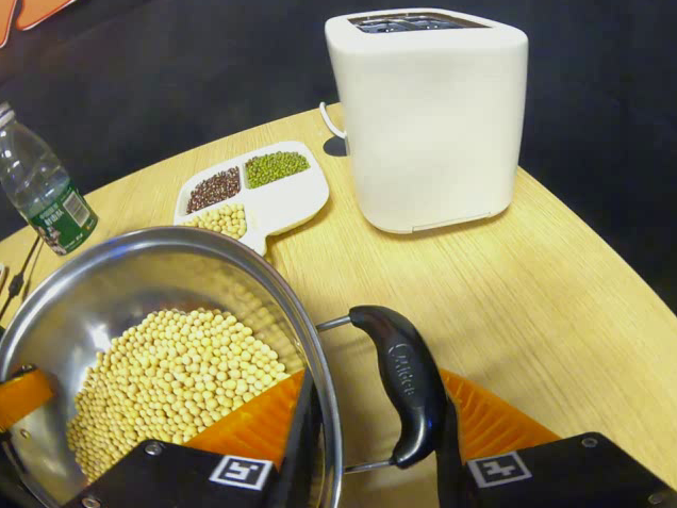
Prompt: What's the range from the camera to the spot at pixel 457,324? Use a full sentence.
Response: The estimated depth of the spot at pixel 457,324 from the camera is 7.8 inches.

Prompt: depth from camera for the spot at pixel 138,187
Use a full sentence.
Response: The spot at pixel 138,187 lies at roughly 16.7 inches from the camera.

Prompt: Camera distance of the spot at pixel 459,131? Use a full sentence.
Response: The spot at pixel 459,131 sits 7.1 inches from the camera.

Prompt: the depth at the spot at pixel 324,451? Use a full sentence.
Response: Seen from the camera, the spot at pixel 324,451 lies at a depth of 4.0 inches.

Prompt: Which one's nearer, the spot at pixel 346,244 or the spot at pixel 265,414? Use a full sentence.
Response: Of the spot at pixel 346,244 and the spot at pixel 265,414, nearest the camera position is the spot at pixel 265,414.

